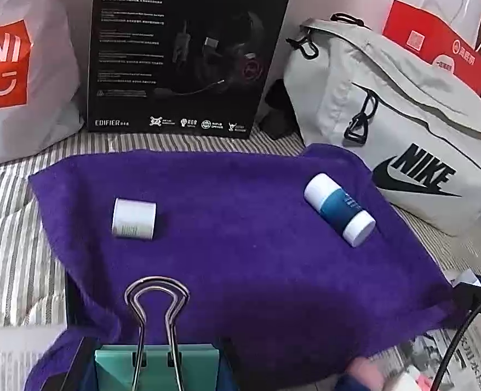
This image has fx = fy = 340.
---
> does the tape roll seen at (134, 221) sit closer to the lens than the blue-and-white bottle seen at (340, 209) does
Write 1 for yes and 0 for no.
1
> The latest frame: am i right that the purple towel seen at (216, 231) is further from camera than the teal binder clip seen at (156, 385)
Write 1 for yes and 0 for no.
1
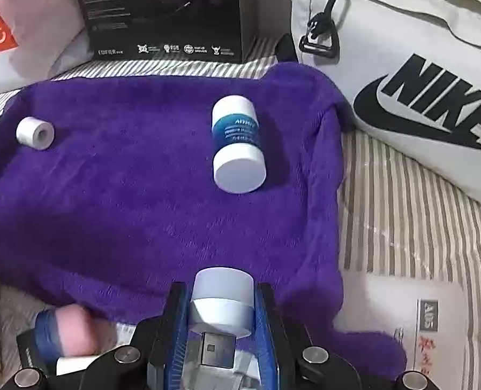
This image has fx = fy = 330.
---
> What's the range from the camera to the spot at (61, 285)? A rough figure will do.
approx. 162 millimeters
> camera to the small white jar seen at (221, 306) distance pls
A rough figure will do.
approx. 105 millimeters
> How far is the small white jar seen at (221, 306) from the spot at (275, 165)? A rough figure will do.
approx. 163 millimeters
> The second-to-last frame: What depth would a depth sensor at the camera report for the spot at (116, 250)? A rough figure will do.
approx. 238 millimeters
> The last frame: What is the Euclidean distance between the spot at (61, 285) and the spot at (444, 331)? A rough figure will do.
approx. 229 millimeters
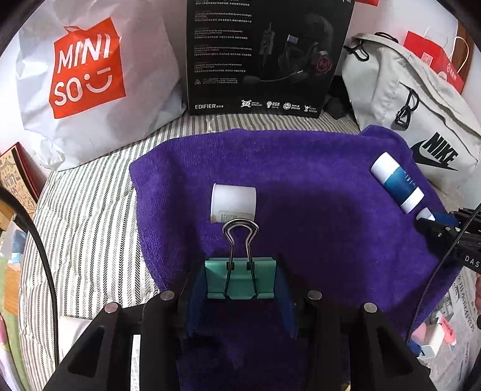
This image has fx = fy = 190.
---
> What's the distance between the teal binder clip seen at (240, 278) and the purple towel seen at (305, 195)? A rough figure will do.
approx. 106 millimeters
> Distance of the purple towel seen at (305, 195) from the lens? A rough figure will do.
approx. 174 millimeters
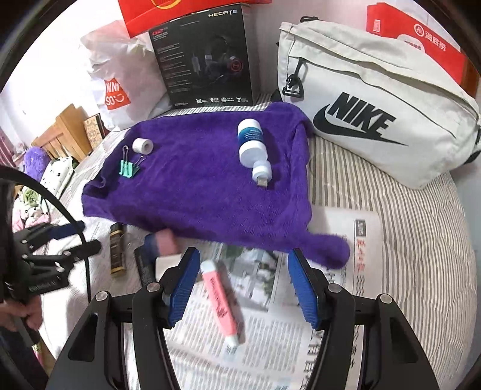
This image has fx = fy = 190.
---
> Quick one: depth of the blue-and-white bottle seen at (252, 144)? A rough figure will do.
approx. 219 millimeters
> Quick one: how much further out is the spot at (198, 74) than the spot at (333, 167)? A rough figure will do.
approx. 79 millimeters
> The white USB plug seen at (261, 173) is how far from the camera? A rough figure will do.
approx. 212 millimeters
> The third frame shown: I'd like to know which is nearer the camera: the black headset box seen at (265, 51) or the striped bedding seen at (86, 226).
the striped bedding
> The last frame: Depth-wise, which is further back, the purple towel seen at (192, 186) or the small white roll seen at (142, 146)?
the small white roll
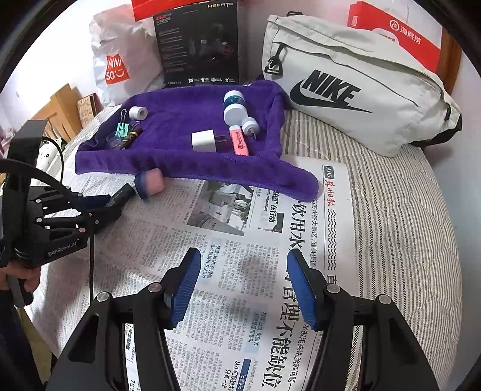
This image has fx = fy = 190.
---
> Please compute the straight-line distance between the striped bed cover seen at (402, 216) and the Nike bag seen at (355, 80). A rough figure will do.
approx. 209 millimeters
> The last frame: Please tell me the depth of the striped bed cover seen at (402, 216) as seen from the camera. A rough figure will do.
approx. 183 millimeters
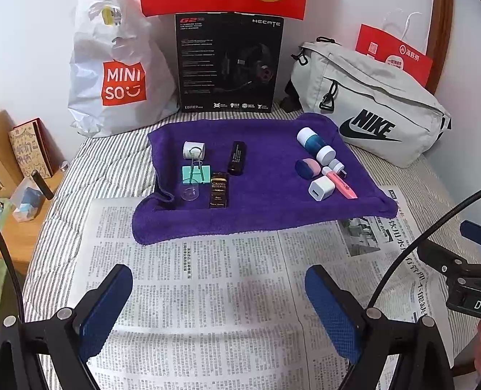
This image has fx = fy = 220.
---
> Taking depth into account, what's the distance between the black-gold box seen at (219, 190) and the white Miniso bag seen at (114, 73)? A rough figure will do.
approx. 285 millimeters
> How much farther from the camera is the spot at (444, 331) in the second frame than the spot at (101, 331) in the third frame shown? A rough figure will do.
115 millimeters
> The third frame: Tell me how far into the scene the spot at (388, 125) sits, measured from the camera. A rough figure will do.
approx. 216 millimeters
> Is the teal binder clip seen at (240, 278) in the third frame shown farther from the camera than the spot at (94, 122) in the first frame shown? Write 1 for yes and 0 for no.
0
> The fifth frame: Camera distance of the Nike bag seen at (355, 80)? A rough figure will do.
approx. 195 millimeters
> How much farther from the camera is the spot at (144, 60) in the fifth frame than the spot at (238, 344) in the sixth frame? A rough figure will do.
120 millimeters
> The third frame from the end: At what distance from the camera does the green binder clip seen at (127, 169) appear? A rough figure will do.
approx. 267 millimeters
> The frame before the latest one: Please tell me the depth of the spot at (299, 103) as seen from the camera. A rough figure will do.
approx. 283 millimeters
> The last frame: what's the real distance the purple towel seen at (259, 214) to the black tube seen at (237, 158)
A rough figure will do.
approx. 124 millimeters
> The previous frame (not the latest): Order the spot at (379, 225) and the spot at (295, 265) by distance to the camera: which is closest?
the spot at (295, 265)
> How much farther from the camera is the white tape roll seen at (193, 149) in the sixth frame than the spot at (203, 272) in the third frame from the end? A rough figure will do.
175 millimeters
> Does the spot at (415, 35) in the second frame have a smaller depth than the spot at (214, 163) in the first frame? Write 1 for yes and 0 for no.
1
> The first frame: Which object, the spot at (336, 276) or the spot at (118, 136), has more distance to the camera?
the spot at (118, 136)
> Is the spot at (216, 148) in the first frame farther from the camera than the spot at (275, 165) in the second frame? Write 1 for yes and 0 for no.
1
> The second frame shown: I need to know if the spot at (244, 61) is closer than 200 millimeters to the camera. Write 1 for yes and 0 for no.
0
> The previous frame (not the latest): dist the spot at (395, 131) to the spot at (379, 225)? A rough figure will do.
approx. 159 millimeters
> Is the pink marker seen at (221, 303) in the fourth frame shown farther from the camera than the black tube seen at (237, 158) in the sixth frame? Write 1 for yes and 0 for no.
0
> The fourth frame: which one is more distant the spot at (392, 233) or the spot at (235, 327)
the spot at (392, 233)
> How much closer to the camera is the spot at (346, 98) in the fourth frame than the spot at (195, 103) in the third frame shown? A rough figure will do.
49 millimeters
